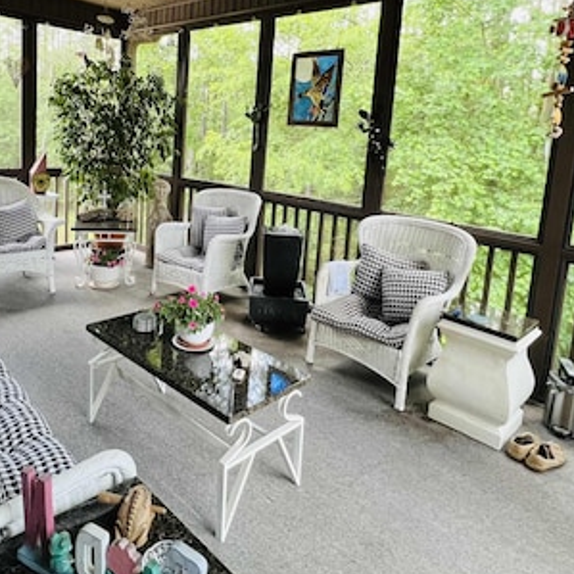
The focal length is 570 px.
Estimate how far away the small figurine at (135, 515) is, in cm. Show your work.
Edges: (100, 492), (144, 545)
Physical size: about 16.6 cm
Apparent size = sqrt((144 - 100)^2 + (545 - 492)^2) = 69 px
Distance = focal length * physical size / apparent size = 570 * 16.6 / 69 = 137.1 cm
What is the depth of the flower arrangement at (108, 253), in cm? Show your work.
Edges: (90, 253), (125, 253)
Physical size: about 32.6 cm
Apparent size = 125 - 90 = 35 px
Distance = focal length * physical size / apparent size = 570 * 32.6 / 35 = 530.9 cm
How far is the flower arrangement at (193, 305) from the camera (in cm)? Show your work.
Edges: (160, 318), (218, 296)
Physical size: about 29.5 cm
Apparent size = sqrt((218 - 160)^2 + (318 - 296)^2) = 62 px
Distance = focal length * physical size / apparent size = 570 * 29.5 / 62 = 271.2 cm
